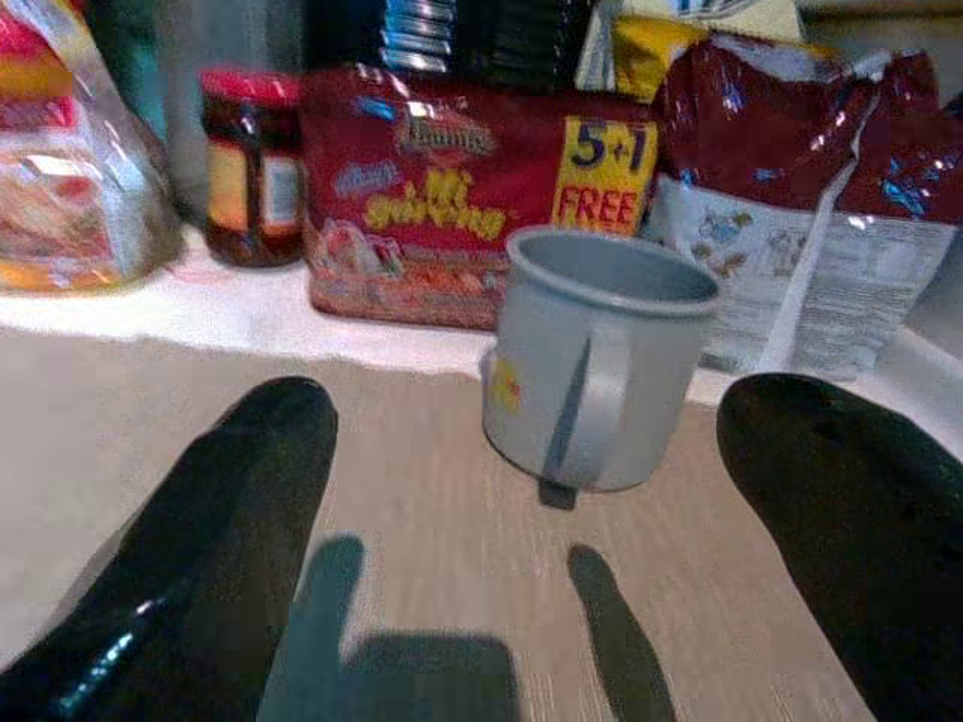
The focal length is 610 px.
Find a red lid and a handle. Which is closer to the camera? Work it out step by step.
Red lid: at (253, 86), depth ≈ 32.8 cm
Handle: at (593, 363), depth ≈ 18.7 cm
Depths: 18.7 < 32.8
Closer: handle
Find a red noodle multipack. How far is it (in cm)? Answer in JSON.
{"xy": [465, 190], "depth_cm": 30.1}
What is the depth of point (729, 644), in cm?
17.7
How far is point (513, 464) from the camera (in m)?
0.24
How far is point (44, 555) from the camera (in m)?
0.17
